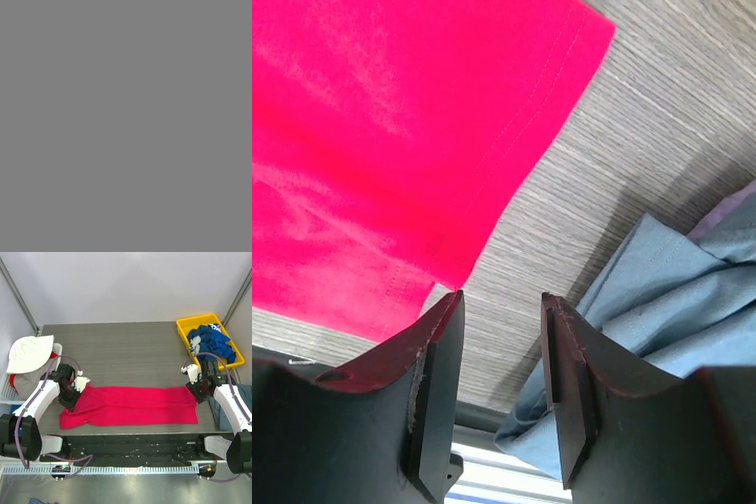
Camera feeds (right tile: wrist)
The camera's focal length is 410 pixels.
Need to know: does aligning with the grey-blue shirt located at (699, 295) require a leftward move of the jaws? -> no
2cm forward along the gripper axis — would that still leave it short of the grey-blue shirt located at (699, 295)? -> yes
